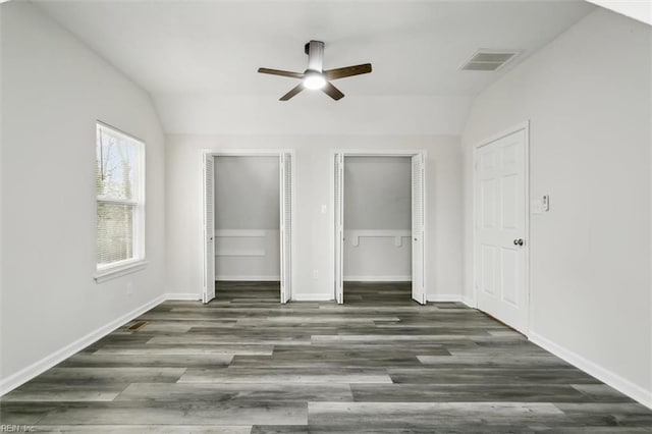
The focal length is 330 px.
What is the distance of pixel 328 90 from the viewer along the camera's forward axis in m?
3.22

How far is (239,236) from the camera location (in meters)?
6.20

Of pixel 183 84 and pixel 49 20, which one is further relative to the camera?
pixel 183 84

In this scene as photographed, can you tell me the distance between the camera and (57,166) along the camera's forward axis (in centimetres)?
272

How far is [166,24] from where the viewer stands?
272cm

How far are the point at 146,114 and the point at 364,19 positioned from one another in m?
3.07

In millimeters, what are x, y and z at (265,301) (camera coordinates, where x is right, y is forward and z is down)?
(-874, 4719, 1211)

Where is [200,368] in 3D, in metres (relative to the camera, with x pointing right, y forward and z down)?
(-1.01, 2.62, 1.21)

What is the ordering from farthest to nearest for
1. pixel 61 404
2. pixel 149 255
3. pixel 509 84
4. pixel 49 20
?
pixel 149 255 > pixel 509 84 > pixel 49 20 > pixel 61 404

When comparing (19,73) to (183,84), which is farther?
(183,84)

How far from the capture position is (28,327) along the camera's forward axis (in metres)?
2.41

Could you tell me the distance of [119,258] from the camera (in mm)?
3779

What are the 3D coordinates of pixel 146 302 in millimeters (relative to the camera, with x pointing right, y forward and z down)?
(-2302, 4191, 1089)

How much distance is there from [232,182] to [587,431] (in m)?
5.40

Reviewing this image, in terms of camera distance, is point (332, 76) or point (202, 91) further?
point (202, 91)

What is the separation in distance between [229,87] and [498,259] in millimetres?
3823

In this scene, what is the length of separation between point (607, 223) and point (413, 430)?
202 cm

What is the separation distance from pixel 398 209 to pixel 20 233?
5.17 m

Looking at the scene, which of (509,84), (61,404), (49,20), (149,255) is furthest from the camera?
(149,255)

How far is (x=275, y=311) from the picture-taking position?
13.8 ft

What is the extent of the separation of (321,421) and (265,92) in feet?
12.1

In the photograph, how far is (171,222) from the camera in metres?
4.72

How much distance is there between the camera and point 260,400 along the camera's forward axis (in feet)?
7.09
